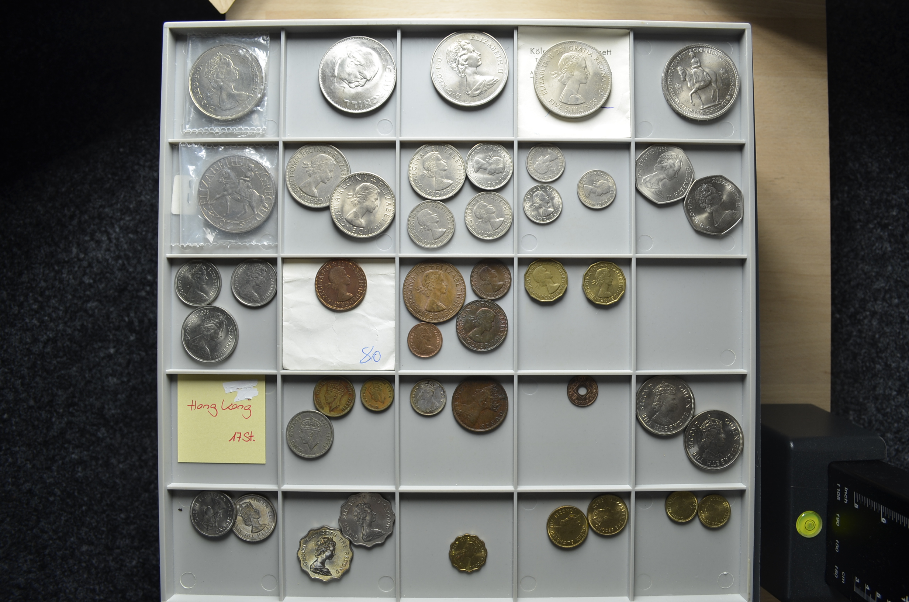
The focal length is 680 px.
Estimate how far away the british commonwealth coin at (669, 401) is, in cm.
33.8
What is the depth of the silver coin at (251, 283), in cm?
34.1
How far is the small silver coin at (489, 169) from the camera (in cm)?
34.1
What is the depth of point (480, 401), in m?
0.337
